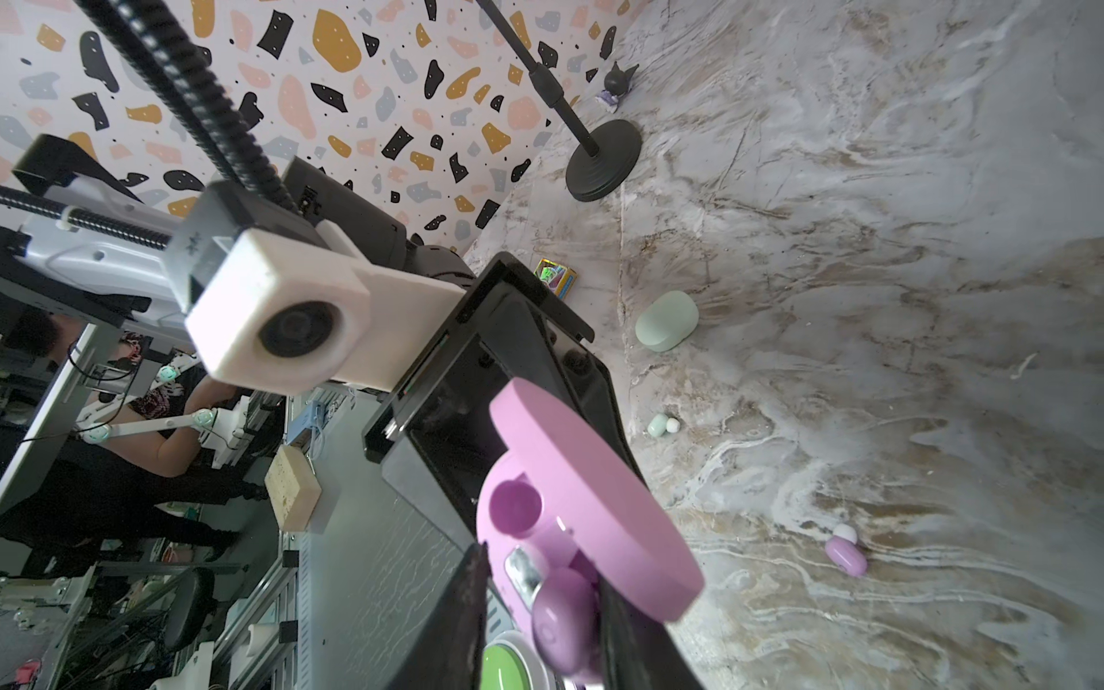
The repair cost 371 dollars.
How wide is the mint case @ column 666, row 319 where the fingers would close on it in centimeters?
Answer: approximately 5.9 centimetres
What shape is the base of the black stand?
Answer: Round
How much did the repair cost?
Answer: The repair cost 371 dollars.
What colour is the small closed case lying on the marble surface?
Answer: It is pale mint green.
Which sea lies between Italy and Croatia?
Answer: The Adriatic Sea lies between Italy and Croatia.
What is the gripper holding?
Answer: It is holding an open pink earbud case.
